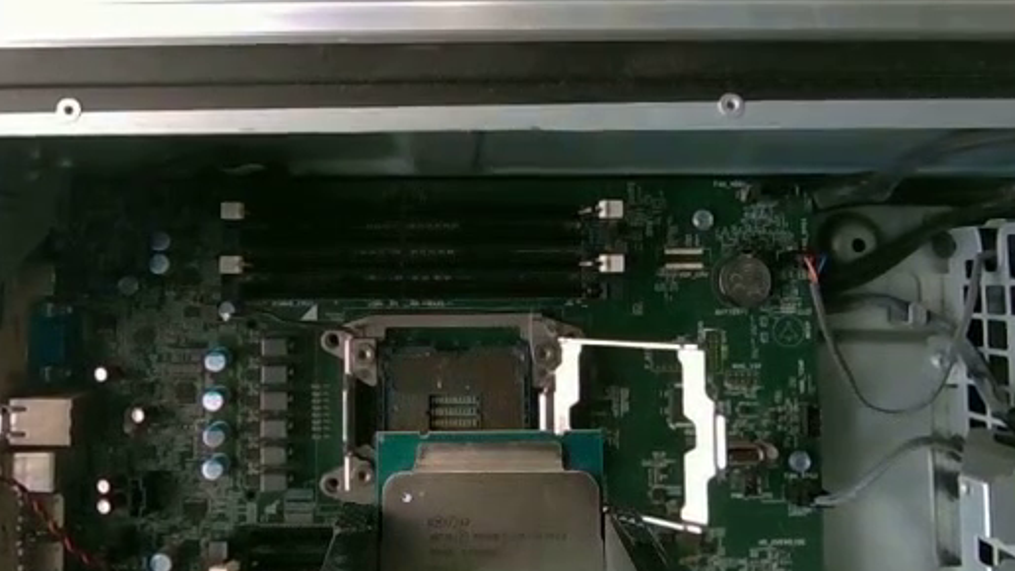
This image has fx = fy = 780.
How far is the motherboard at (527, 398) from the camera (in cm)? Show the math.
Physical size ~ 29.2 cm
Endpoints: (51, 392), (816, 402)
Apparent size = sqrt((816 - 51)**2 + (402 - 392)**2) = 765 px
Depth = focal length * physical size / apparent size = 780 * 29.2 / 765 = 29.8 cm
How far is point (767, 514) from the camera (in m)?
0.301
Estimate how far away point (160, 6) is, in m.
0.331
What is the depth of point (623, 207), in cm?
30.9
